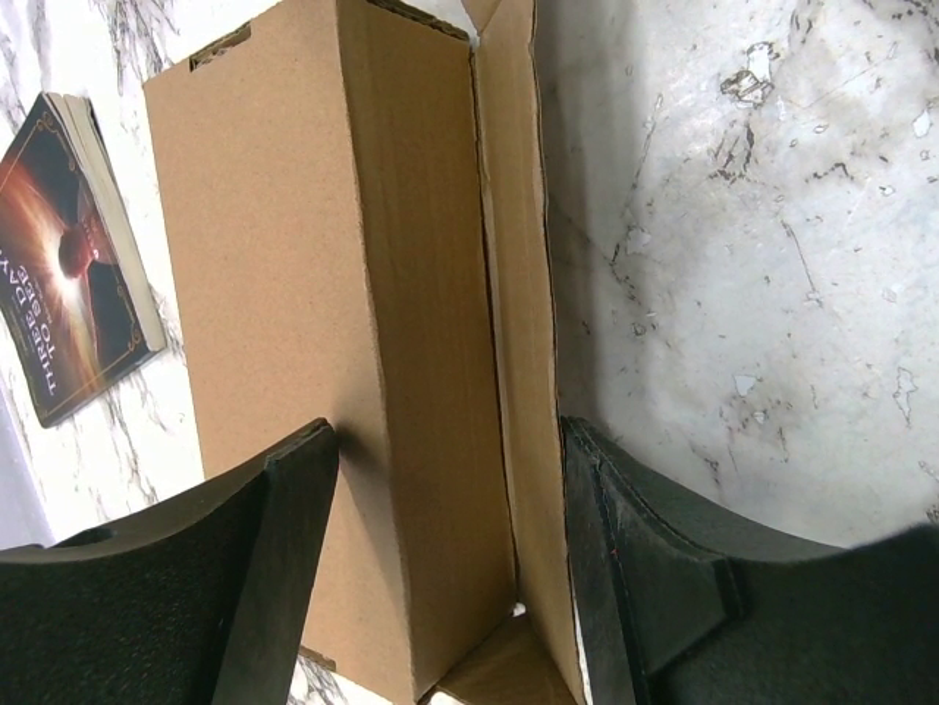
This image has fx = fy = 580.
Q1. Measured horizontally, which side edge of the photo is a longer distance from the dark book: right or left?
a) left
b) right
A1. b

Q2. To tow the dark book toward the nearer side edge of the picture, do you pull it right?
a) no
b) yes
A2. a

